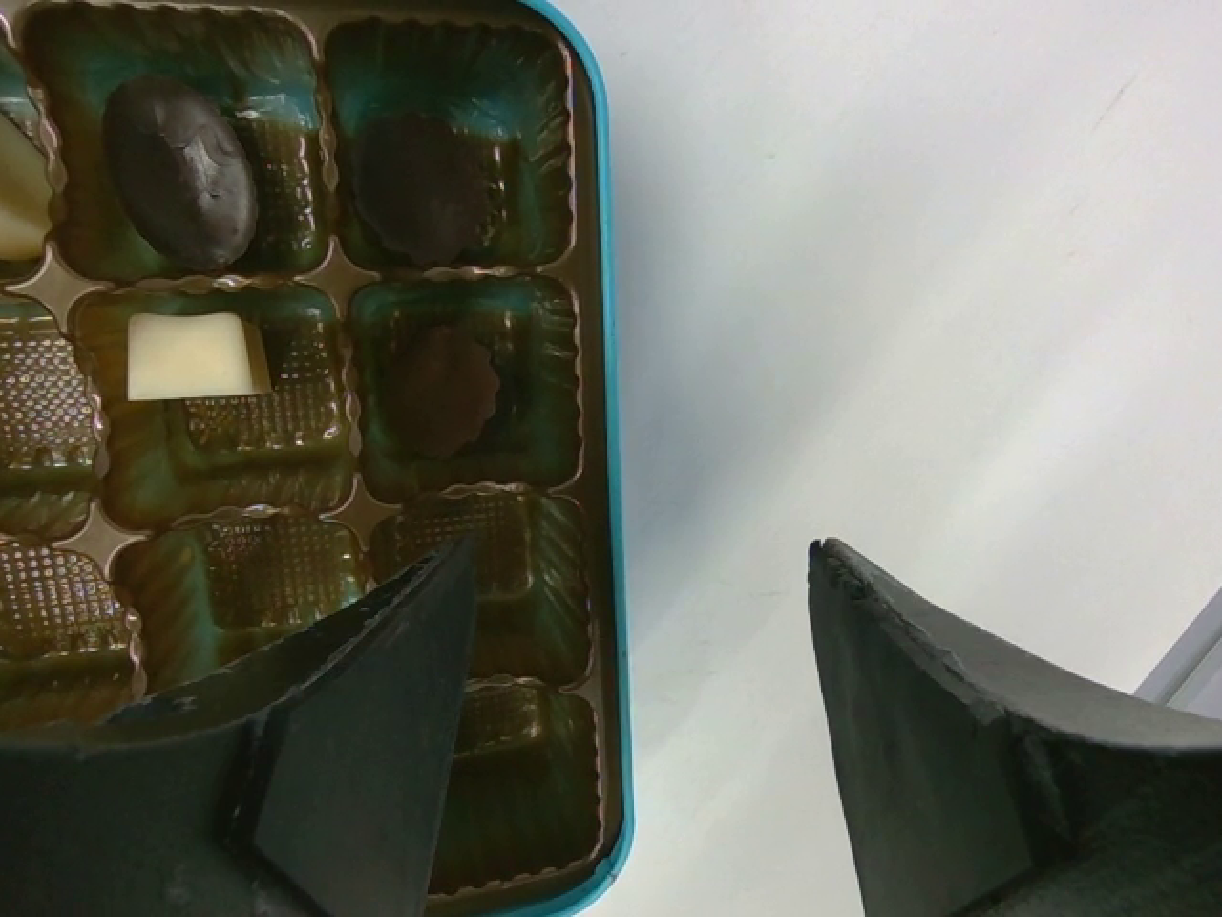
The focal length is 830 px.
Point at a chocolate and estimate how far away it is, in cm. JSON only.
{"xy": [178, 163], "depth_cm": 14.9}
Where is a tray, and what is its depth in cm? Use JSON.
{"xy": [155, 533], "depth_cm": 16.4}
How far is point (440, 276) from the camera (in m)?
0.164
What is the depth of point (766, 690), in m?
0.248
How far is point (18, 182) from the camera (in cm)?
14.8
